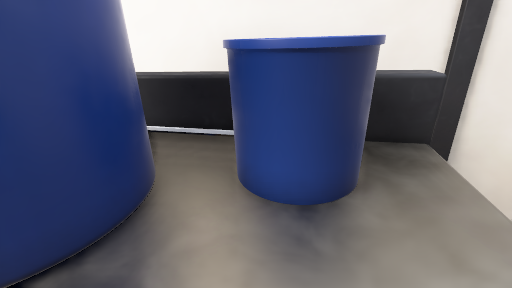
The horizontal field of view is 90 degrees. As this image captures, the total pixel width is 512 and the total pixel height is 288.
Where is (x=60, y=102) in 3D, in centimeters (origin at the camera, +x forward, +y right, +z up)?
(19.8, -15.2, 3.2)

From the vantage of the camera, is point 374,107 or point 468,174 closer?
point 374,107

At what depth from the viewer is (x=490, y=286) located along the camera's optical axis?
0.639 ft

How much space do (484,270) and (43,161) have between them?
1.182 feet

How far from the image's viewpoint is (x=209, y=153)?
438mm

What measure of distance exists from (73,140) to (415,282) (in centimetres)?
29.7

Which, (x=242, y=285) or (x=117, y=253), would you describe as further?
(x=117, y=253)

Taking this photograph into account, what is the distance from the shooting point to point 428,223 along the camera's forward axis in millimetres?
261

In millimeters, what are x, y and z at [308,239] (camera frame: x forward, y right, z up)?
(246, 51, -92)

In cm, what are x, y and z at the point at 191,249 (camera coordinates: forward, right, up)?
(23.8, -6.0, -9.8)

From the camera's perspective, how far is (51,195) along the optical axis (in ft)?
0.670

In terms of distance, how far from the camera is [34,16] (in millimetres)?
176

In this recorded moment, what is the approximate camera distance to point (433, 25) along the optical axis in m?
0.579

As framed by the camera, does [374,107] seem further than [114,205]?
Yes

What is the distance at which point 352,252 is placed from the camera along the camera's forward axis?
0.229 metres

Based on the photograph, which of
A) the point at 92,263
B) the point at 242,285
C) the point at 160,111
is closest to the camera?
the point at 242,285

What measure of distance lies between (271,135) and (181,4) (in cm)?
57.2

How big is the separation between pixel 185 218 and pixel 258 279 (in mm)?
112

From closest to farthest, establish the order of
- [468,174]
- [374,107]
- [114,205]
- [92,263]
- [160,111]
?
[92,263] → [114,205] → [374,107] → [160,111] → [468,174]

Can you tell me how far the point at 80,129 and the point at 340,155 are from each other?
0.248 meters

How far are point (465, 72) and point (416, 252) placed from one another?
0.556m

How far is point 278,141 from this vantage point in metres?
0.269

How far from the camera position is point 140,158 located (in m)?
0.293
